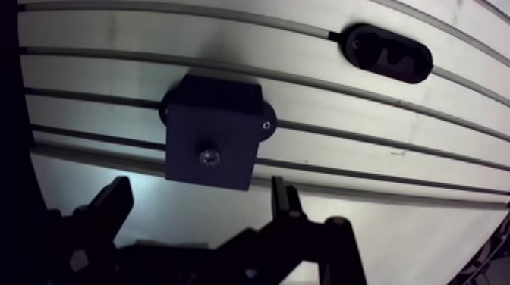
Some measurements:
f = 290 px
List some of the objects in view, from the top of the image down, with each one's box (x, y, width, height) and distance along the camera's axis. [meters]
- black oval plastic device: [330, 23, 103, 60], 0.243 m
- black box with knob: [159, 75, 118, 115], 0.222 m

